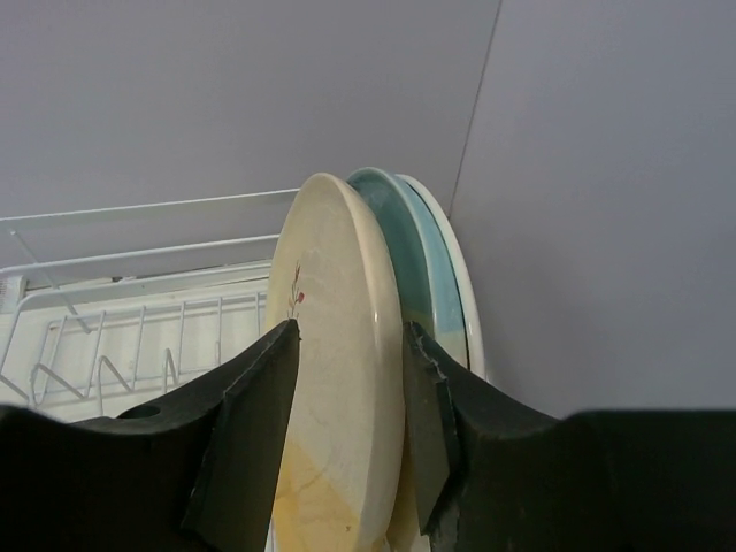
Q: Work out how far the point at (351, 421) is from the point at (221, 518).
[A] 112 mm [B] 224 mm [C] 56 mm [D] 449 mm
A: [A]
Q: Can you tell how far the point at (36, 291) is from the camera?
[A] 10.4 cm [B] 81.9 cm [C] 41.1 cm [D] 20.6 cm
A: [C]
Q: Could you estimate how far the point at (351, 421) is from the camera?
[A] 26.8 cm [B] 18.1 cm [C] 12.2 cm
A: [B]
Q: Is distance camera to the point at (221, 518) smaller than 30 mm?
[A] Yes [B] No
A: [B]
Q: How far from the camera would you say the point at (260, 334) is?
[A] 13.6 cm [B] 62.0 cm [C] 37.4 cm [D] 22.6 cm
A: [C]
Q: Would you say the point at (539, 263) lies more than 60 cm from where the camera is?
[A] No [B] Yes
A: [A]
